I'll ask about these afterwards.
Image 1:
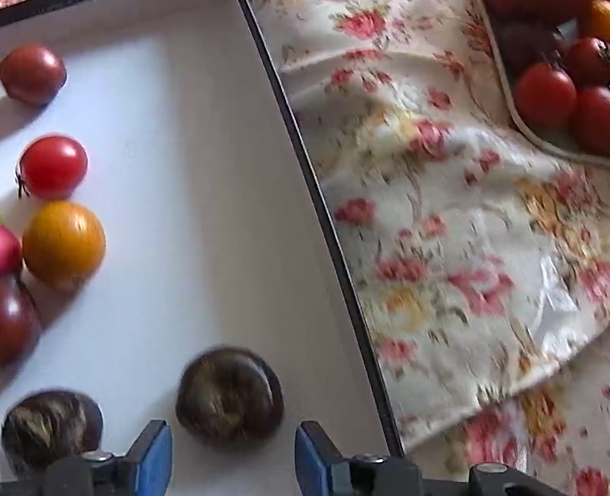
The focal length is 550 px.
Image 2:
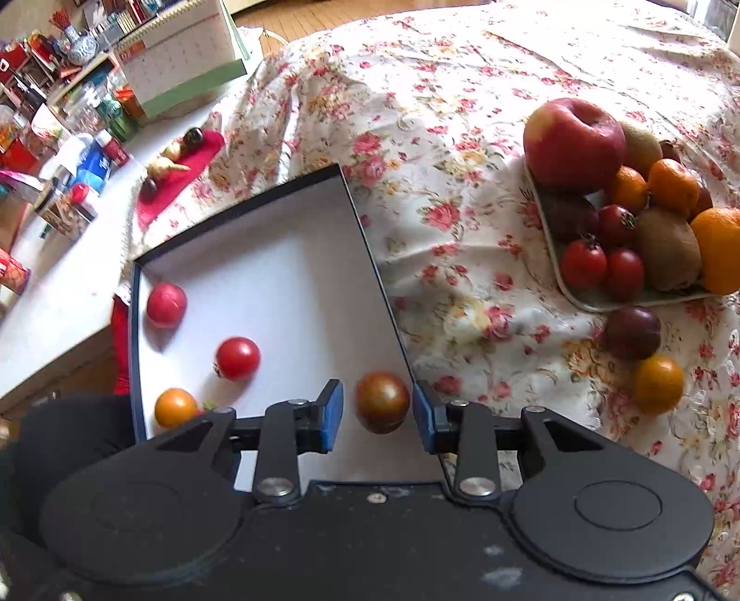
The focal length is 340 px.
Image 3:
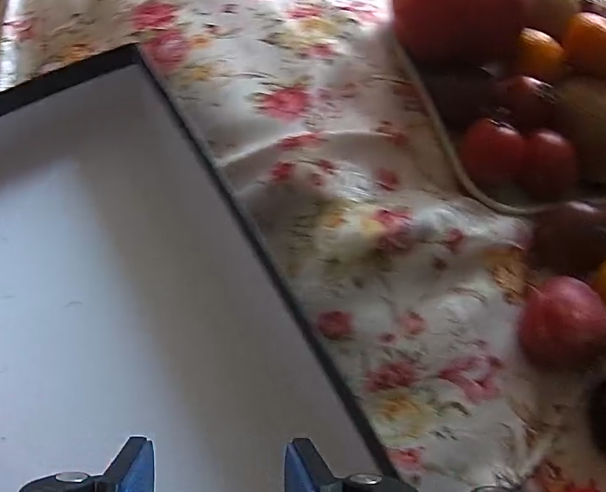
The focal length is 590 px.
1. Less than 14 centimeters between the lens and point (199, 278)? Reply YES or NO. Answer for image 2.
NO
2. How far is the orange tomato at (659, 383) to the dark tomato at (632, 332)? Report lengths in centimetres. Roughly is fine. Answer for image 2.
4
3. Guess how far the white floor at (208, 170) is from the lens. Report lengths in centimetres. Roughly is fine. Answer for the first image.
26
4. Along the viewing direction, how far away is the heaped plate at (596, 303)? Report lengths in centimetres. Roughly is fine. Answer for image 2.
20
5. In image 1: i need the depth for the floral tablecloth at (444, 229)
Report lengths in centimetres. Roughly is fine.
23
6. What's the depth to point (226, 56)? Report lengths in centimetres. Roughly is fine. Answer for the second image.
48
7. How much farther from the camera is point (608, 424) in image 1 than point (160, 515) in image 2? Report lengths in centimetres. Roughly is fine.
16
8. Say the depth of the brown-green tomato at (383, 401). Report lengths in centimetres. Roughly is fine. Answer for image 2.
13
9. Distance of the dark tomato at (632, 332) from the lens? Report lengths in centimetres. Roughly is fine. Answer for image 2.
17
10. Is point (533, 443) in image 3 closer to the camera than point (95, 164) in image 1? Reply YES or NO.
YES
